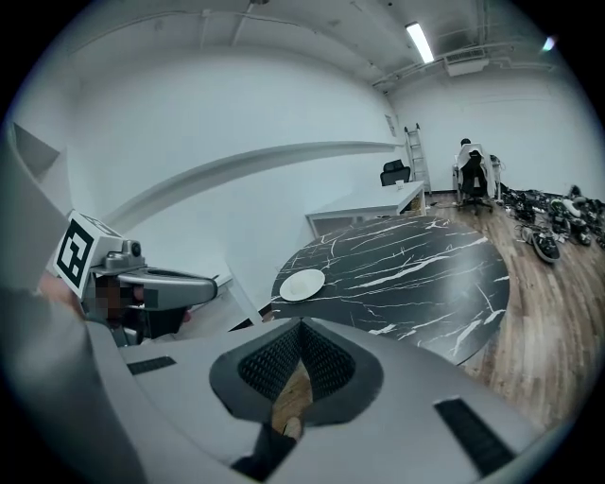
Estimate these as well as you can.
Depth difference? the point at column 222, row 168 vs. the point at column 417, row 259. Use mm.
705 millimetres.
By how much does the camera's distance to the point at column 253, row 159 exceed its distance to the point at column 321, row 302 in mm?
833 millimetres.
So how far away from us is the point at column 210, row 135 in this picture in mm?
877 millimetres.
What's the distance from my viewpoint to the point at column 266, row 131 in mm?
1124 millimetres.
